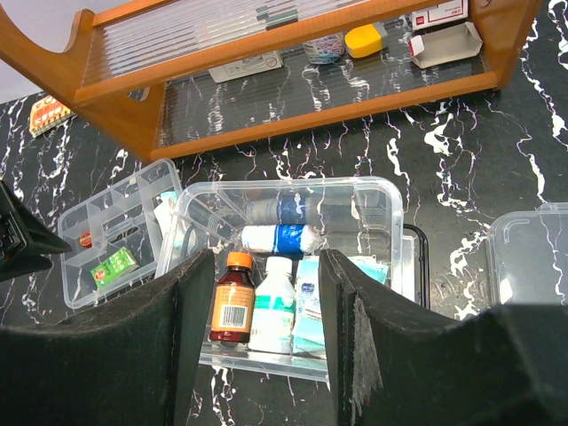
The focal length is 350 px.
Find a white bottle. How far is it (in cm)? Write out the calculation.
Position in the image: (272, 314)
Endpoints: (255, 301), (294, 307)
Size in pixels = √((294 − 255)² + (307 − 301)²) = 39 px
Actual size ≈ 4.1 cm
Distance from the camera = focal length × actual size / size in pixels = 350 × 4.1 / 39 = 36.8 cm
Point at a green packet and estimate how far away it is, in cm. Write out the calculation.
Position in the image: (121, 264)
Endpoints: (94, 278), (132, 256)
Size in pixels = √((132 − 94)² + (278 − 256)²) = 44 px
Actual size ≈ 6.0 cm
Distance from the camera = focal length × actual size / size in pixels = 350 × 6.0 / 44 = 47.7 cm
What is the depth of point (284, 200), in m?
0.348
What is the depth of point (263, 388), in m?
0.379
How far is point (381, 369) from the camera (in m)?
0.064
